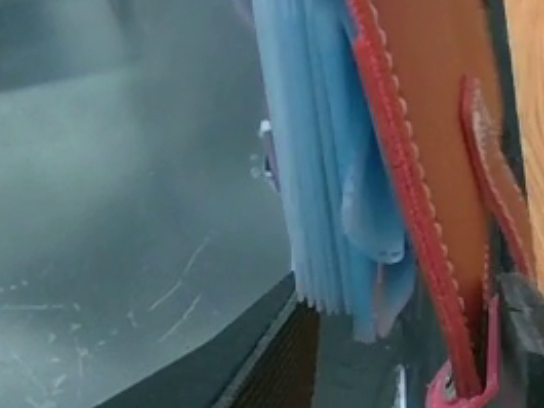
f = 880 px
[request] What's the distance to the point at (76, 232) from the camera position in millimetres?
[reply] About 631 mm.
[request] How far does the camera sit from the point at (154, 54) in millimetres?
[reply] Somewhere near 713 mm.
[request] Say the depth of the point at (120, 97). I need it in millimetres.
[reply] About 697 mm.
